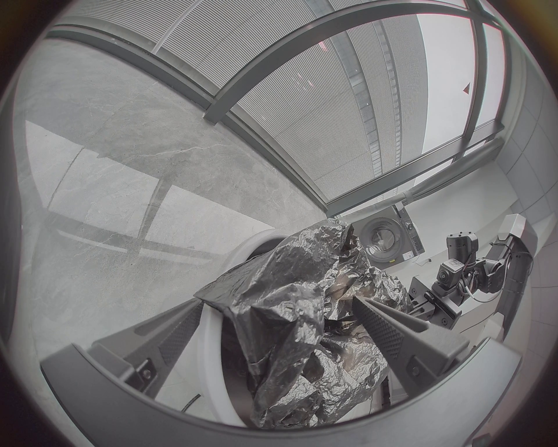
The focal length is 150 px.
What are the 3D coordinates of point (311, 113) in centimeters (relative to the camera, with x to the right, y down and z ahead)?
(17.3, -59.5, 68.9)

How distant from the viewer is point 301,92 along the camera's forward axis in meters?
0.581

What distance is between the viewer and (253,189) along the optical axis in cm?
57.8

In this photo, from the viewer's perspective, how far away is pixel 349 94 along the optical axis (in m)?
0.605

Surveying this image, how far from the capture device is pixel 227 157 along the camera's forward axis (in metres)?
0.518

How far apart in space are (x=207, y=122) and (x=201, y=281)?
22.66 inches

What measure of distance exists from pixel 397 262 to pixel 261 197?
1.422 m

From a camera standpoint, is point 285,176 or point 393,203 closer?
point 285,176

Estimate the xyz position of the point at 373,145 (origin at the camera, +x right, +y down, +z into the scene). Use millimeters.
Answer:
(700, -584, 936)

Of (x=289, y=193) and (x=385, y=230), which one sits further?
(x=385, y=230)

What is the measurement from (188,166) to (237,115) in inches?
18.19

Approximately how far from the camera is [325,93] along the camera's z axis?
59.5 centimetres

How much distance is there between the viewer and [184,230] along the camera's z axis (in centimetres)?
29.7

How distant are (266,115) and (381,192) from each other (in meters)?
1.199

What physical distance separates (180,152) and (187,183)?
3.99 inches

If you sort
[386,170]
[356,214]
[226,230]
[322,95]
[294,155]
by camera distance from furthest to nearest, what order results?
[356,214] → [386,170] → [294,155] → [322,95] → [226,230]

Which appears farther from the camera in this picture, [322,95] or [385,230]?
[385,230]

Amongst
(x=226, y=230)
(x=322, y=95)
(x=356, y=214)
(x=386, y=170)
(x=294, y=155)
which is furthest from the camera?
(x=356, y=214)

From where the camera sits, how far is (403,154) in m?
1.031

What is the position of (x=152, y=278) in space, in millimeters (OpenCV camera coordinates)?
(-224, 96, 207)

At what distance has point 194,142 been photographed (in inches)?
15.92

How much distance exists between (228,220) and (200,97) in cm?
54.0

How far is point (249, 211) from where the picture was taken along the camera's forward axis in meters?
0.509
